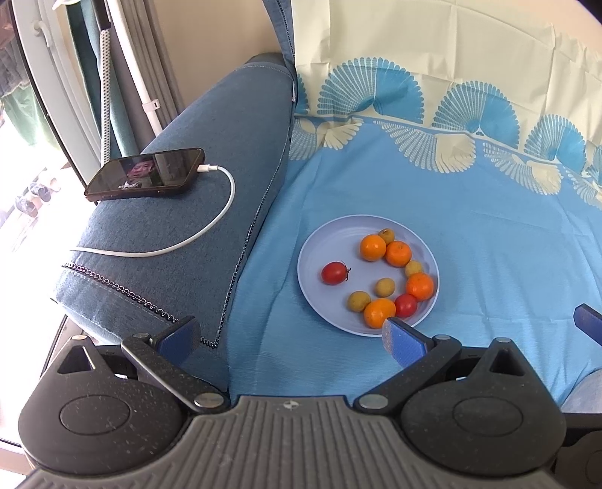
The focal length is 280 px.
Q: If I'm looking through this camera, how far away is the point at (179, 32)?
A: 64.8 centimeters.
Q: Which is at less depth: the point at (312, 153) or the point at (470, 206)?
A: The point at (470, 206).
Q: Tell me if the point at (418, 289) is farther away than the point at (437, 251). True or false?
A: False.
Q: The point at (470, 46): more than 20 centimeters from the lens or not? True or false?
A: True.
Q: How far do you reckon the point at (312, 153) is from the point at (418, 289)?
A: 35.6 centimeters.
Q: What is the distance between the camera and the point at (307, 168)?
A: 50.4 centimeters.
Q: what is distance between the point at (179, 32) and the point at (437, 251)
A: 96.6 centimeters.
